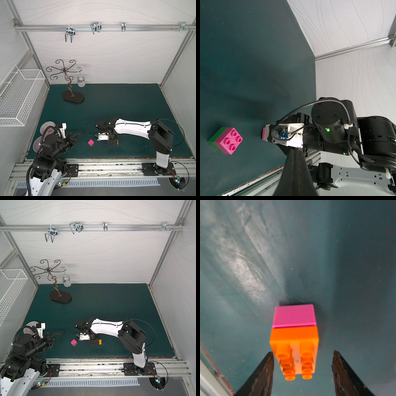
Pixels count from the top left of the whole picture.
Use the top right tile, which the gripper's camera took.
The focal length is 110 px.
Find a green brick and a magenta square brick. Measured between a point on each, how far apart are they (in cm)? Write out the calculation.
Green brick: pixel (214, 136), depth: about 20.0 cm
Magenta square brick: pixel (229, 141), depth: about 19.1 cm
Gap in the image plane: about 3.3 cm
Depth gap = 20.0 - 19.1 = 0.9 cm
Total distance = sqrt(gap in the image plane^2 + depth gap^2) = sqrt(3.3^2 + 0.9^2) = 3.4 cm
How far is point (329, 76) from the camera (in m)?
0.906
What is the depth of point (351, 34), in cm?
77.1
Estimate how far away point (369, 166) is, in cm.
19.7
